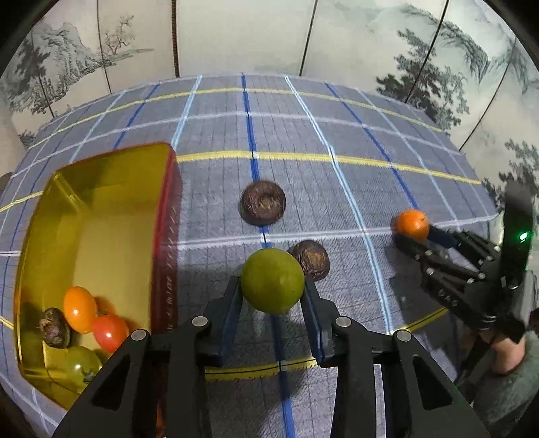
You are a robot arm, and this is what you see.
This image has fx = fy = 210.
Operator: If the orange fruit @ (412, 222) slid into the green fruit @ (272, 276), which way would the green fruit @ (272, 276) get knocked from the camera's view, left or right?
Robot: left
Operator: Someone faces the lens and wants the orange fruit @ (412, 222). Starting from the green fruit @ (272, 276), which way should they reach, their right or left?
Robot: left
Operator: If an editor dragged the two together until they overlapped, respecting occlusion by depth, which of the orange fruit @ (412, 222) or the green fruit @ (272, 276) would stay fully visible?
Robot: the green fruit
